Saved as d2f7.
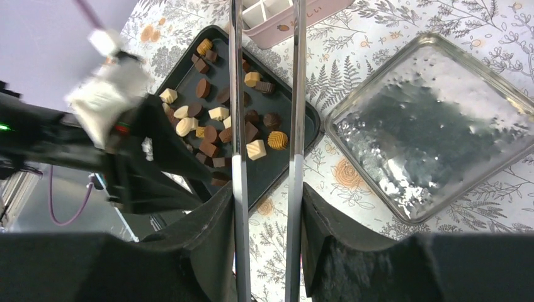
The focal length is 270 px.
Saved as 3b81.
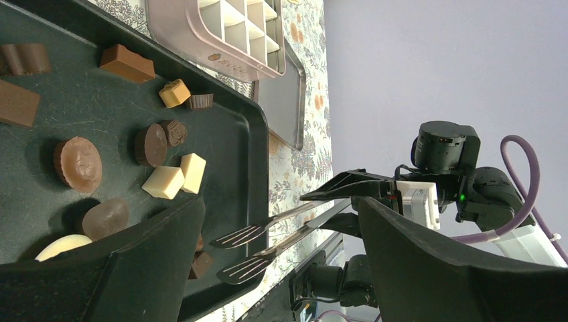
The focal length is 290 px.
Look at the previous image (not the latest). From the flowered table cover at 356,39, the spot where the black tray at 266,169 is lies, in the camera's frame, 0.135 m left, 0.195 m down and 0.032 m forward.
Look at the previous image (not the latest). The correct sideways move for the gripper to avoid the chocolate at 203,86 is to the right.
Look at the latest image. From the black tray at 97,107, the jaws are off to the right as seen in the photo.
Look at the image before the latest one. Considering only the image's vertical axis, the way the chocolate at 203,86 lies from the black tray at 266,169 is up.
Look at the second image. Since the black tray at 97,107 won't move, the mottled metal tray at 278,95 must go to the left in the image to meet it.
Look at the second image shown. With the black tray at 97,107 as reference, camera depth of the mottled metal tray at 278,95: farther.
